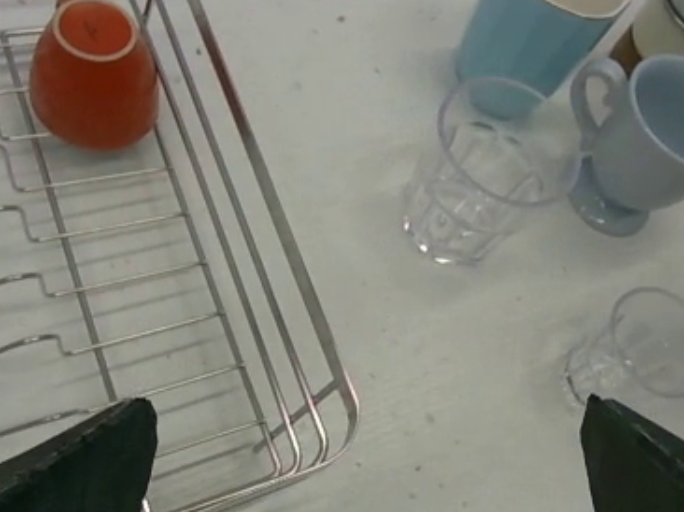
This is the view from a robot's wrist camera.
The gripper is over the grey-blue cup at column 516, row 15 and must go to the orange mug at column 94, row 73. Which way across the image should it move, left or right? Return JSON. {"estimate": "left"}
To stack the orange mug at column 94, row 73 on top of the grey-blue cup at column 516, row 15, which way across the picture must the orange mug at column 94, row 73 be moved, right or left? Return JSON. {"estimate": "right"}
